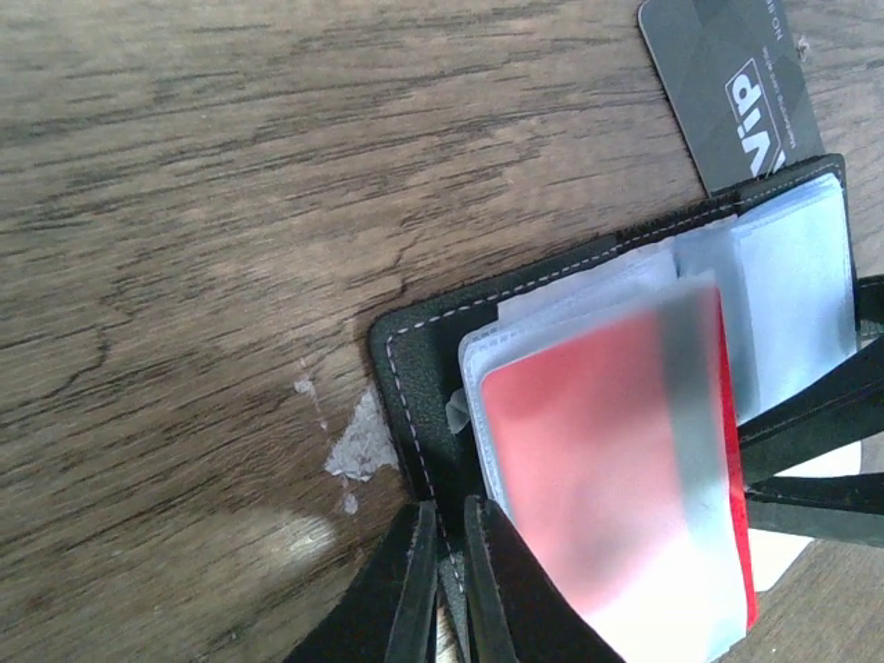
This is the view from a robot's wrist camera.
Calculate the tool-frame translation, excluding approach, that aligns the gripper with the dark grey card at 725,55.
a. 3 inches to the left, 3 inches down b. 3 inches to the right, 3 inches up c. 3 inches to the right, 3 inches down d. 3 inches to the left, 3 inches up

b.

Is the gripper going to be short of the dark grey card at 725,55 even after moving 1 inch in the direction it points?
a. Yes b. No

a.

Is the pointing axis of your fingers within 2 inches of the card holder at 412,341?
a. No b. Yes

b.

